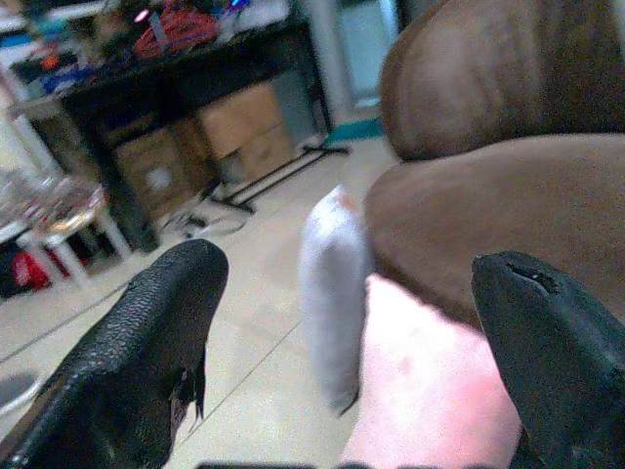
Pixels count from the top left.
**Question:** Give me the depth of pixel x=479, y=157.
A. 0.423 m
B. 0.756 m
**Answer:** B

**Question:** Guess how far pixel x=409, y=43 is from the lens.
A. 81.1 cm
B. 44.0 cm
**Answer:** A

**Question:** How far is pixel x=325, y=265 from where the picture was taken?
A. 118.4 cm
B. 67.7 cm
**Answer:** B

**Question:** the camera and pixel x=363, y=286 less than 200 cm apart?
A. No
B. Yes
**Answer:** B

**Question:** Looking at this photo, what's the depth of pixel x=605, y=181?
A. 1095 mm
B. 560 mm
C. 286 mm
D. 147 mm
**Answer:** B

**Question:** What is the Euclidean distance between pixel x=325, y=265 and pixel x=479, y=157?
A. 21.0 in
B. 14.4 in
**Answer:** B

